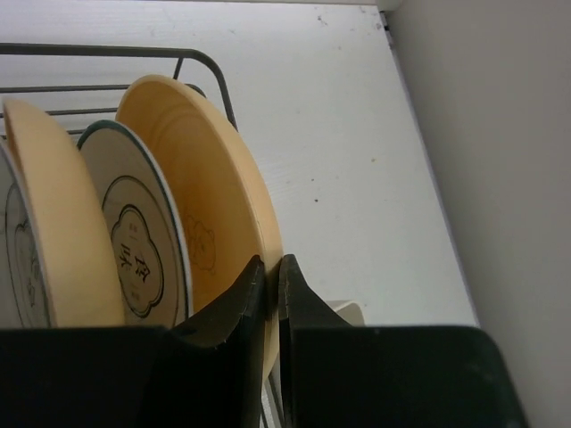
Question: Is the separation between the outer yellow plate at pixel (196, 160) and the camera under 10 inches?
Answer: Yes

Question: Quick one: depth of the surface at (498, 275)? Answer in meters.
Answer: 0.516 meters

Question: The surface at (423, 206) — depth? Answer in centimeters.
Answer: 49.6 centimeters

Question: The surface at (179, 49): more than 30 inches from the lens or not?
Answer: No

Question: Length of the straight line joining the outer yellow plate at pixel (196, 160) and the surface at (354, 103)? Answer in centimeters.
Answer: 34.9 centimeters

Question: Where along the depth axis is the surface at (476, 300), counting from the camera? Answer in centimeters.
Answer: 55.7 centimeters

